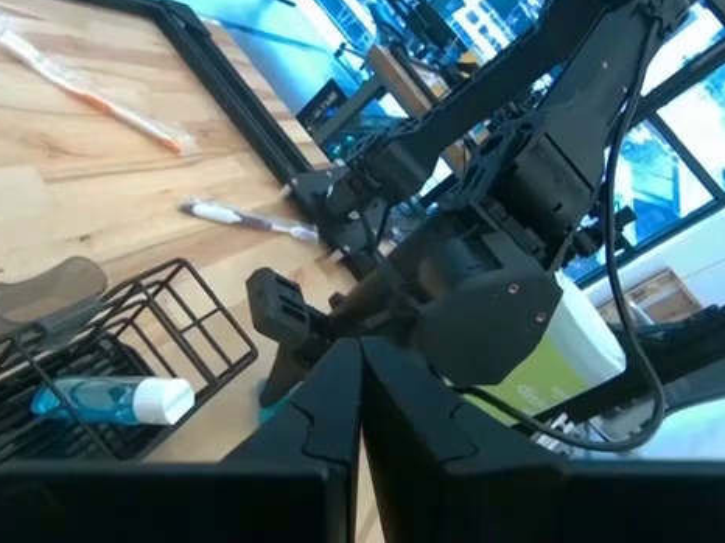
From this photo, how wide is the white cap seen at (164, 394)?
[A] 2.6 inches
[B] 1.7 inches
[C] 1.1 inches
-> [C]
